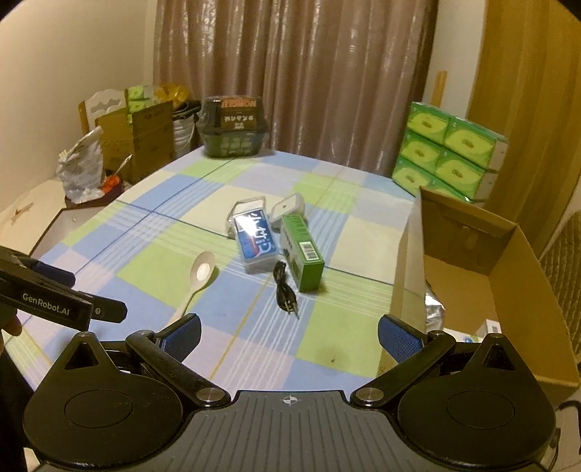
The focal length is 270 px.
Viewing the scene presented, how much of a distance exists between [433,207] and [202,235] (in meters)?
0.403

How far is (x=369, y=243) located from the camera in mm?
490

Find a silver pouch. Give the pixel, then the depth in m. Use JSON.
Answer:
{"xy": [434, 309], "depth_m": 0.301}

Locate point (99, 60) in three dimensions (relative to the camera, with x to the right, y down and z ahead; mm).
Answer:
(-1224, -1236, 1101)

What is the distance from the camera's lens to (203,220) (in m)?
0.493

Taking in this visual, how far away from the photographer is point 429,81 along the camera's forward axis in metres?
1.026

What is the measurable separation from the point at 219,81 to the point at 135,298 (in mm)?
1649

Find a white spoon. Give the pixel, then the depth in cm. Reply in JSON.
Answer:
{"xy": [196, 281], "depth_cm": 37.0}

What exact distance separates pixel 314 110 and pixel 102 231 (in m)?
1.391

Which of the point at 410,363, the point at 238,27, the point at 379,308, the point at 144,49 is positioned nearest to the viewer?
the point at 410,363

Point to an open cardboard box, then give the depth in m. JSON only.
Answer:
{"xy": [483, 276], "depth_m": 0.439}

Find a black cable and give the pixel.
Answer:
(285, 291)

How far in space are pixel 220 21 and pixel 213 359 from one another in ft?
6.053

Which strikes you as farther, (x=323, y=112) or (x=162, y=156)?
(x=323, y=112)

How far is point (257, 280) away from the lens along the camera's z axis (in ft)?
1.281

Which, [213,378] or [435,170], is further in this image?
[435,170]

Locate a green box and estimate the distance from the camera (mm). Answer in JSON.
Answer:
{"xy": [303, 247], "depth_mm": 373}

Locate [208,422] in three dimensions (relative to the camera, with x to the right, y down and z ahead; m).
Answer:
(-0.017, 0.036, 0.047)

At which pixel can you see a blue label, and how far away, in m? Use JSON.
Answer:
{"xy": [255, 240], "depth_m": 0.397}

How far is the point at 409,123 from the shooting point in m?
0.625

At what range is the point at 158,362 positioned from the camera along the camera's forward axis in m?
0.067

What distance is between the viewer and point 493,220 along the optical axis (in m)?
0.376

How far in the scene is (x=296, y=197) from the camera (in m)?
0.482
